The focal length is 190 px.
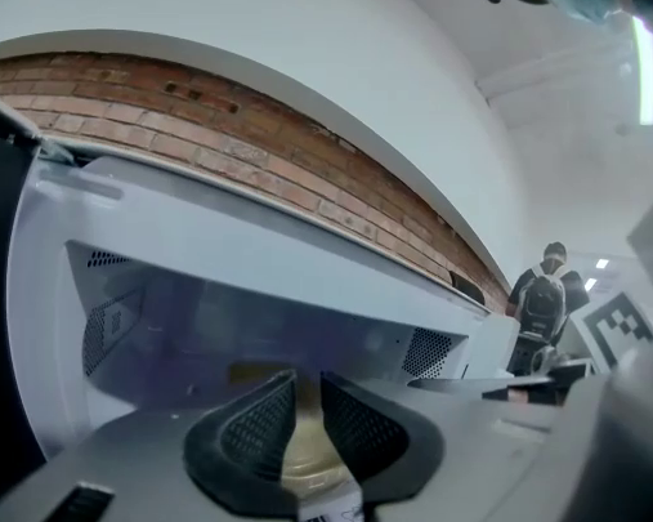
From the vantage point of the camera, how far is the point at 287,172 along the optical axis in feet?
1.729

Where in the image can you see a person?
(540, 315)

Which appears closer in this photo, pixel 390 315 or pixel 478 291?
pixel 390 315

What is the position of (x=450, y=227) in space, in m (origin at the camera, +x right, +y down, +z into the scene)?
(0.666, -0.186, 0.974)

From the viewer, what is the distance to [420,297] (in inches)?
4.39

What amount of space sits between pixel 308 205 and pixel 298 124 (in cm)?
26.1

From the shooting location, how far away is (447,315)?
0.437ft

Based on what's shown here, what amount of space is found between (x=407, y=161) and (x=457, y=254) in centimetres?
72.8

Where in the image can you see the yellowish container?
[305,447]

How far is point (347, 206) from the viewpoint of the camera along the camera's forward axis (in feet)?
2.075

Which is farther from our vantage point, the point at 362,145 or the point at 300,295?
the point at 362,145

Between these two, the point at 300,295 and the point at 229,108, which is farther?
the point at 229,108

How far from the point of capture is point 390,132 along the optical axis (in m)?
0.531

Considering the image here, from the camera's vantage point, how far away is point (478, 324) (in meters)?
0.177

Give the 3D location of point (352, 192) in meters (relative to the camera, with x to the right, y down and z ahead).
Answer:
(0.088, -0.229, 0.640)

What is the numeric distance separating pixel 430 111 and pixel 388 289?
0.922m

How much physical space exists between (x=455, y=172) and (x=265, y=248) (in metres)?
0.972

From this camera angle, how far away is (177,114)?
1.190 ft

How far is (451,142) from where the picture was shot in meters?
0.734
